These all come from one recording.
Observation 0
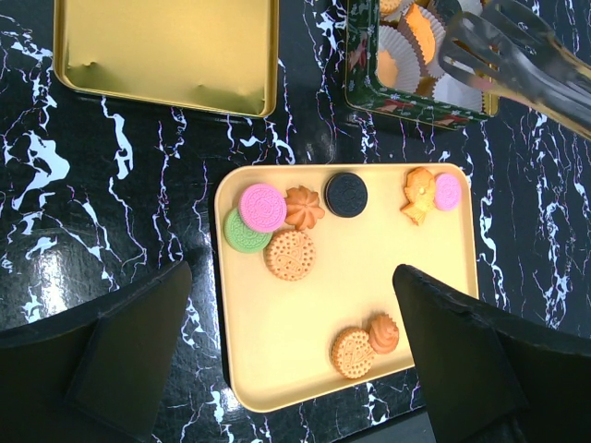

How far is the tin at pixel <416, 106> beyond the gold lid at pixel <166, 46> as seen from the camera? Close to 66 millimeters.
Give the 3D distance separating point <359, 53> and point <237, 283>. approx 249 millimeters
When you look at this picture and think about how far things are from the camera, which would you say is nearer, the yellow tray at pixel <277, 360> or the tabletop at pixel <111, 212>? The tabletop.
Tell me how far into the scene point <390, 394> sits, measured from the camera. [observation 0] Roughly 392 millimeters from the viewpoint.
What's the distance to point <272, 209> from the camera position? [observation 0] The depth is 322 millimeters.
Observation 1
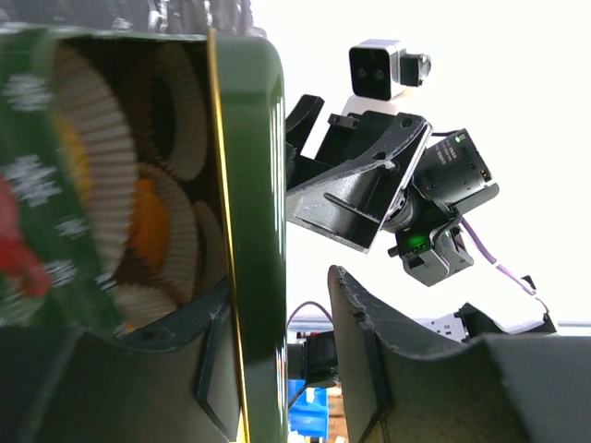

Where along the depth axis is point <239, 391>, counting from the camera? Close to 110 millimeters.
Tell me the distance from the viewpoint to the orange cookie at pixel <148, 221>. Looks like 177 millimeters.
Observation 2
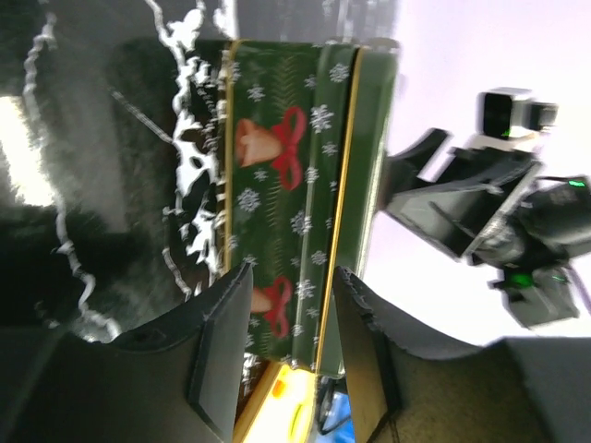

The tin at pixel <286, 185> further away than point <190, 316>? Yes.
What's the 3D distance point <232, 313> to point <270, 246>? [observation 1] About 22 millimeters, straight-line.
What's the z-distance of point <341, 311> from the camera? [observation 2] Around 122 millimeters.
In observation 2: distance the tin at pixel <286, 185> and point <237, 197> approx 26 millimeters
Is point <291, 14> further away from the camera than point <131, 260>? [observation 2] Yes.
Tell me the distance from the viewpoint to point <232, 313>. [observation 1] Its depth is about 97 millimeters.
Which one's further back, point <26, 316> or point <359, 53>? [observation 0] point <359, 53>
